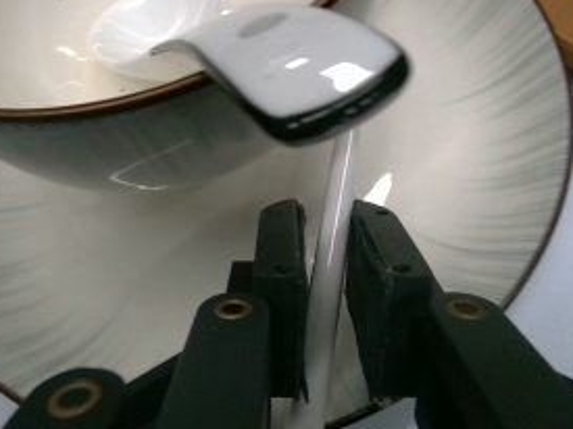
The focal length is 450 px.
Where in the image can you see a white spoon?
(294, 57)

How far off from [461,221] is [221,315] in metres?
0.075

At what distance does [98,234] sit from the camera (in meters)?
0.135

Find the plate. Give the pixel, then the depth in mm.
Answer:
(482, 128), 130 mm

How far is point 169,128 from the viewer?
75mm

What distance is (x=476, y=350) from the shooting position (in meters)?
0.060

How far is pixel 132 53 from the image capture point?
129 millimetres

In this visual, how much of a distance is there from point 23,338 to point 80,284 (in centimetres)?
2.1

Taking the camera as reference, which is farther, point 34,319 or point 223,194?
point 223,194

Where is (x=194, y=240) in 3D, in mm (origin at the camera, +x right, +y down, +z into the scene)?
(-27, 8, 133)

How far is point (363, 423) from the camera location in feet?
0.374

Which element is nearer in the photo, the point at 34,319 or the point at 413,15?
the point at 34,319

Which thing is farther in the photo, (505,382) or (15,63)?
(15,63)

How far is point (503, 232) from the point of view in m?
0.106

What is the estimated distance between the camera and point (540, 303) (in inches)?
4.80

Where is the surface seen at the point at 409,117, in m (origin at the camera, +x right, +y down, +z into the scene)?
(0.038, -0.030, 0.139)

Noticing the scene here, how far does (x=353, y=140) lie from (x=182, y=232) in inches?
2.66

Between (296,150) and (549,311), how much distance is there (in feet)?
0.270

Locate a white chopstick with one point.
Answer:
(334, 221)

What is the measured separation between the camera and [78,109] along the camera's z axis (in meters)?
0.067
